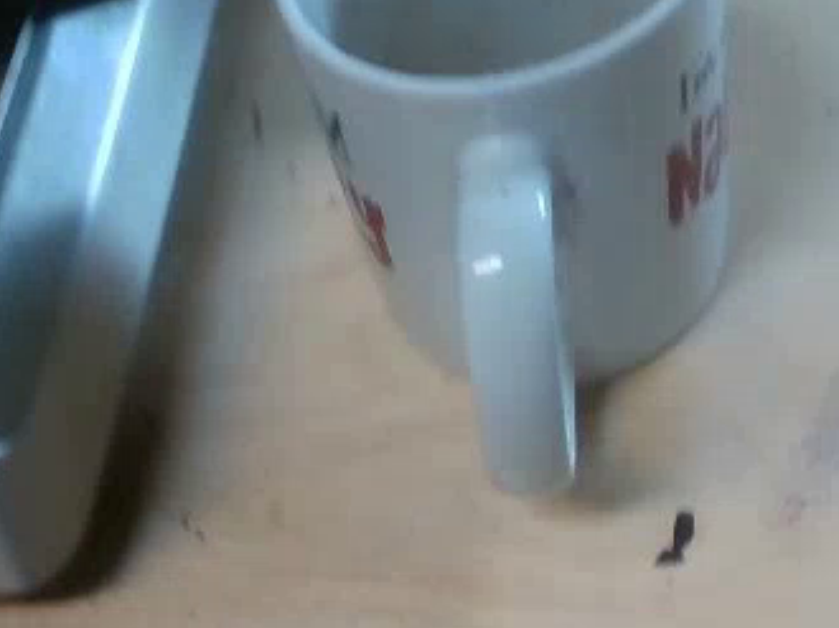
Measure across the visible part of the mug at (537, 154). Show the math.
Physical size ≈ 7.8 cm
Endpoints: (332, 158), (726, 151)
Size in pixels = sqrt((726 - 332)^2 + (158 - 151)^2) = 394 px
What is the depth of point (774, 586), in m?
0.303
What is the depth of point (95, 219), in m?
0.324
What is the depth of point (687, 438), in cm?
32.4
